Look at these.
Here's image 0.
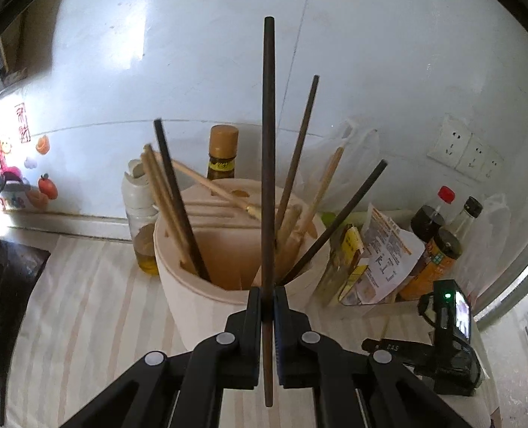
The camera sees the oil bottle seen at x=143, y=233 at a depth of twenty-nine centimetres.
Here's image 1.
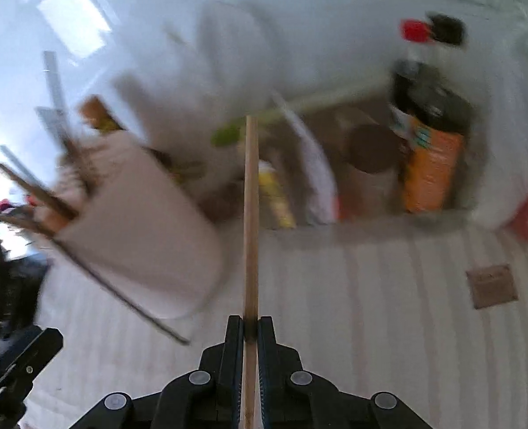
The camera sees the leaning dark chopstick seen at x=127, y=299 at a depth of twenty-four centimetres.
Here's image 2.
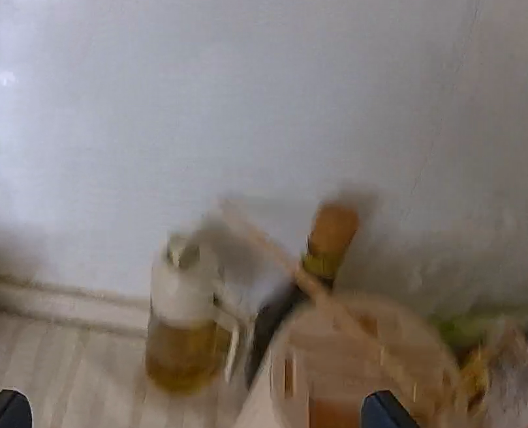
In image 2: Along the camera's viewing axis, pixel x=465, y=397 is twenty-three centimetres out.
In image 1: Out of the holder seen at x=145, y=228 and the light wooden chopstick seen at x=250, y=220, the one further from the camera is the holder.
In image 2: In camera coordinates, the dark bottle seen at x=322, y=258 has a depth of thirty-one centimetres.
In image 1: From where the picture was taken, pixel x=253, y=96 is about twenty-nine centimetres away.
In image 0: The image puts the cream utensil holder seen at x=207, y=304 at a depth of thirteen centimetres.
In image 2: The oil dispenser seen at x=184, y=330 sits thirty-three centimetres from the camera.
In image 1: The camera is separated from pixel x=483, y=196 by twenty-one centimetres.
